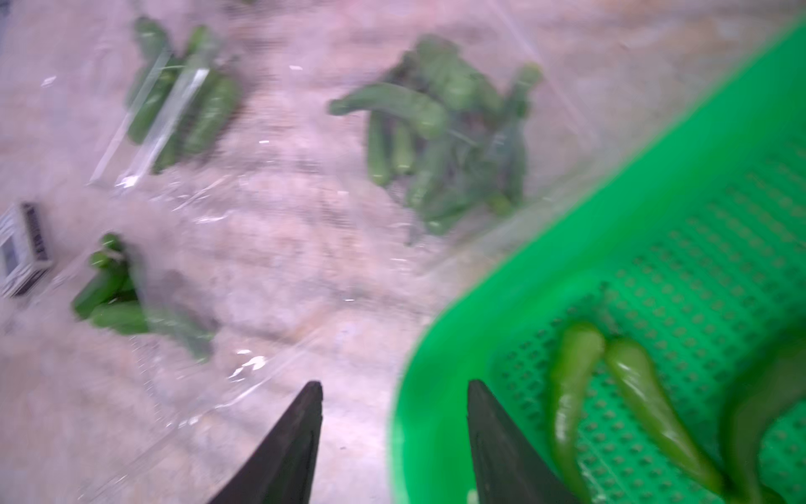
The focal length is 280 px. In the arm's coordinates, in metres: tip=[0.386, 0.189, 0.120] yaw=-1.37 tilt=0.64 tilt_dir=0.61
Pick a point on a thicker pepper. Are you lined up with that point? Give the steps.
Thicker pepper: at (580, 350)
Going straight down, the gripper lands at: (408, 382)
Gap right in the picture ≈ 0.083 m
Gap up in the picture ≈ 0.001 m
Picture right, in the arm's axes = (cos(yaw), sin(yaw)) = (cos(-1.37), sin(-1.37)) = (0.199, -0.980)
Picture up, in the arm's axes = (-sin(yaw), cos(yaw)) = (0.980, 0.199)
Move = gap right · picture right + gap up · picture up = 0.083 · (0.199, -0.980) + 0.001 · (0.980, 0.199) = (0.017, -0.081) m
Target = tip + move = (0.386, 0.189) + (0.017, -0.081) = (0.403, 0.108) m
Distance to move = √(0.017² + (-0.081)²) = 0.083 m
Lined up (within 0.02 m)? 0.083 ≥ 0.02, so no
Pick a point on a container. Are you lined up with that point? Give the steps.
Container: at (673, 259)
Going straight down, the gripper lands at: (408, 382)
Gap right in the picture ≈ 0.137 m
Gap up in the picture ≈ 0.050 m
Picture right, in the arm's axes = (cos(yaw), sin(yaw)) = (cos(-1.37), sin(-1.37)) = (0.199, -0.980)
Picture up, in the arm's axes = (-sin(yaw), cos(yaw)) = (0.980, 0.199)
Move = gap right · picture right + gap up · picture up = 0.137 · (0.199, -0.980) + 0.050 · (0.980, 0.199) = (0.076, -0.124) m
Target = tip + move = (0.386, 0.189) + (0.076, -0.124) = (0.462, 0.065) m
Distance to move = √(0.076² + (-0.124)²) = 0.145 m
Lined up (within 0.02 m)? 0.145 ≥ 0.02, so no
